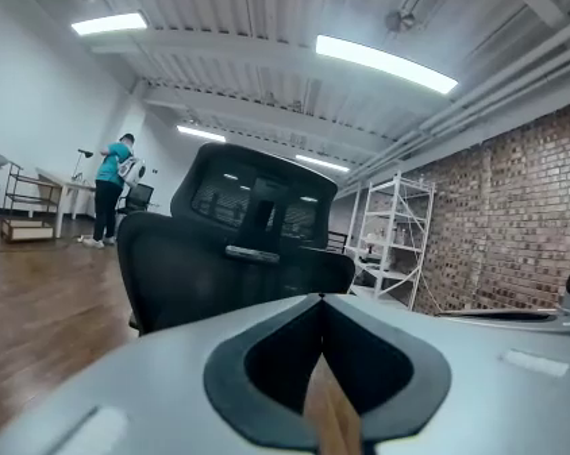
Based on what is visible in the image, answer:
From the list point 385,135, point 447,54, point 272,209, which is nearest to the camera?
point 272,209

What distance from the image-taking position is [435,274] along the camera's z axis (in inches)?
85.89

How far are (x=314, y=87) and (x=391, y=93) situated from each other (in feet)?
4.027

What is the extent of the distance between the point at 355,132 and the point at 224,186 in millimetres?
3807

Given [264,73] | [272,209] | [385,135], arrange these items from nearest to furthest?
[272,209], [264,73], [385,135]

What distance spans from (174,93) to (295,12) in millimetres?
3133

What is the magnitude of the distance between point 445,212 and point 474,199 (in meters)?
0.511

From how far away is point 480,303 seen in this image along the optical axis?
143.3 cm

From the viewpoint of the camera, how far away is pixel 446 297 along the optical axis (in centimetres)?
192.2

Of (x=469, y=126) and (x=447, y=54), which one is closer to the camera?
(x=447, y=54)

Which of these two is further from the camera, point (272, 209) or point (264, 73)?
point (264, 73)

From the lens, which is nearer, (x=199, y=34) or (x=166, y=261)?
(x=166, y=261)

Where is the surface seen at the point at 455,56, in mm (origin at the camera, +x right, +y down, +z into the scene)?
(1658, -1689, 1139)

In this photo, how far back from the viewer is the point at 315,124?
346.0 cm

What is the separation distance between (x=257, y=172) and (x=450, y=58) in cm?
247.7

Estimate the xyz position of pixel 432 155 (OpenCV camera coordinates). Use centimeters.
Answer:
(230.8, -108.5, 254.0)

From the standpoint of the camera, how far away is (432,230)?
237.9 centimetres

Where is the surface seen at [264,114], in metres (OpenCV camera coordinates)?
(-0.446, -2.084, 3.451)

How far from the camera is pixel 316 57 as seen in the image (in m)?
1.824

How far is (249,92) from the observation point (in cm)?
317.1

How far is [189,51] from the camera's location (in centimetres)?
193.9

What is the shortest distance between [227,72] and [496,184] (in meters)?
3.964

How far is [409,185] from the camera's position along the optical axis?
7.946 ft
